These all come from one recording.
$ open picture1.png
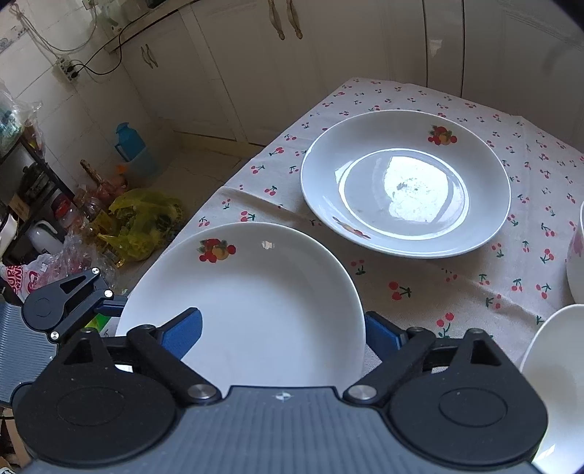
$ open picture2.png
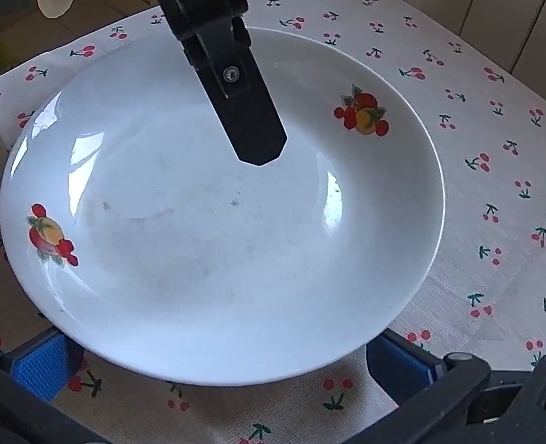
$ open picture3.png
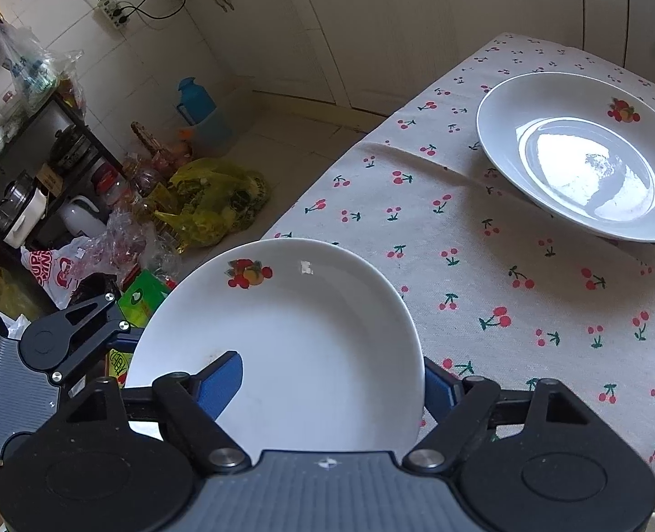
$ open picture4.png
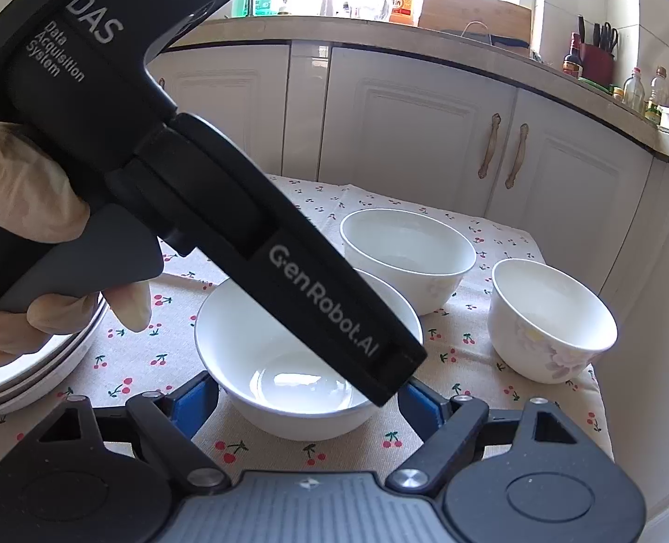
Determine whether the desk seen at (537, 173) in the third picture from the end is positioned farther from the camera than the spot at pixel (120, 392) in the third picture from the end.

Yes.

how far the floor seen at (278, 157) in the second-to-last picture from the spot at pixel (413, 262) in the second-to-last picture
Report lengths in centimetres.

approx 115.9 cm

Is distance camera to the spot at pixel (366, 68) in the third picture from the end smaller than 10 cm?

No.

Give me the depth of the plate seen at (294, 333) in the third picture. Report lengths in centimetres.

Close to 17.1 cm.

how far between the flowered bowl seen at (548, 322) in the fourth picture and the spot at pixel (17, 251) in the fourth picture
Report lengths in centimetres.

Roughly 33.0 cm in a straight line.

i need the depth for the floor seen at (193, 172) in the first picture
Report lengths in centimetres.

The camera is 131.0 cm from the floor seen at (193, 172) in the first picture.

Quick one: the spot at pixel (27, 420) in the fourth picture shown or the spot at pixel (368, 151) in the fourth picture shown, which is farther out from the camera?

The spot at pixel (368, 151) in the fourth picture shown is deeper.

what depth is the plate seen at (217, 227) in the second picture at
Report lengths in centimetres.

About 18.6 cm.

